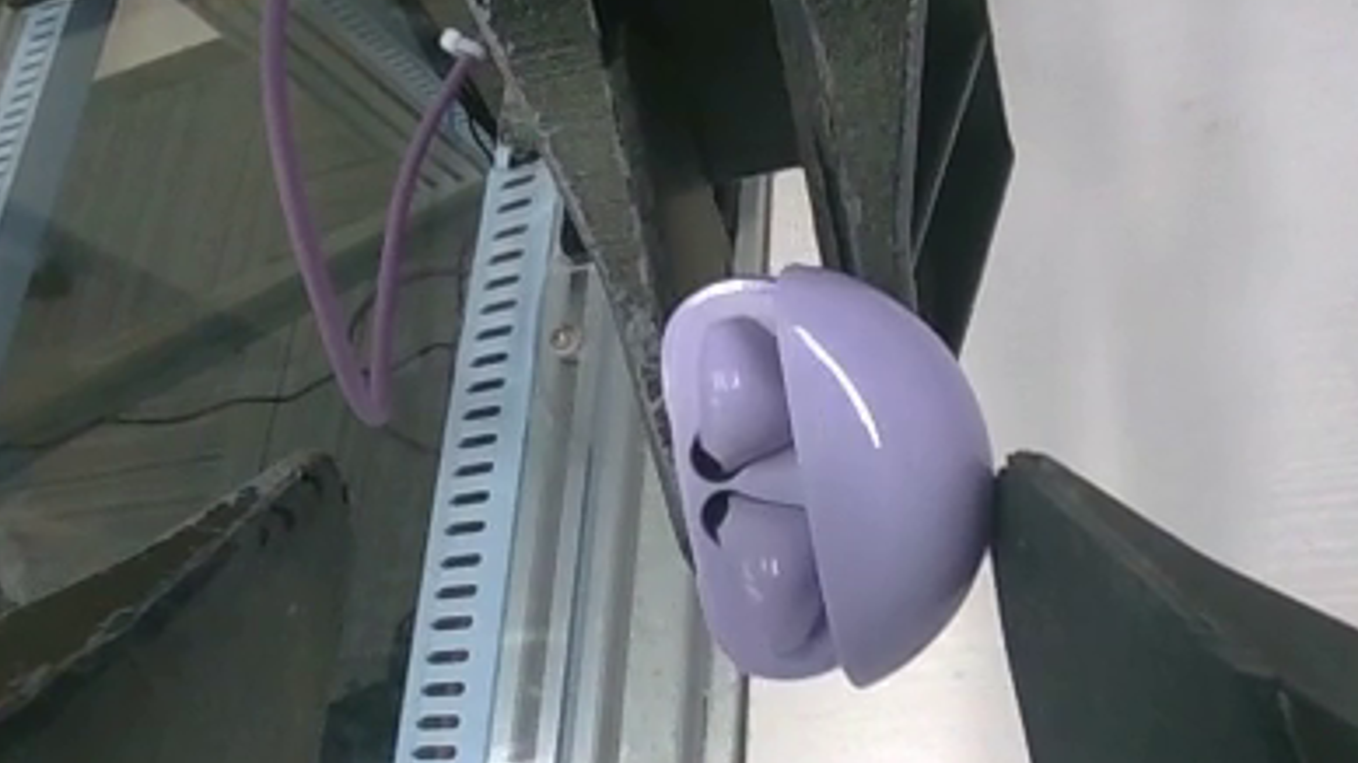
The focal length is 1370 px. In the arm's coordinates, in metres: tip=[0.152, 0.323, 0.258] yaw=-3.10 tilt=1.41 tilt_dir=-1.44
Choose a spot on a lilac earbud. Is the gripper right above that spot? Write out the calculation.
Lilac earbud: pixel (831, 439)
Where the gripper would land: (732, 522)
Error right in the picture ≈ 0.019 m
Error up in the picture ≈ 0.001 m
Picture right, in the arm's axes = (cos(yaw), sin(yaw)) = (cos(-3.10), sin(-3.10)) = (-0.999, -0.042)
Picture up, in the arm's axes = (-sin(yaw), cos(yaw)) = (0.042, -0.999)
Move = error right × picture right + error up × picture up = 0.019 × (-0.999, -0.042) + 0.001 × (0.042, -0.999) = (-0.019, -0.002) m
New position = tip + move = (0.152, 0.323) + (-0.019, -0.002) = (0.133, 0.321) m
Distance to move = √((-0.019)² + (-0.002)²) = 0.019 m
Lined up (within 0.02 m)? 0.019 < 0.02, so yes
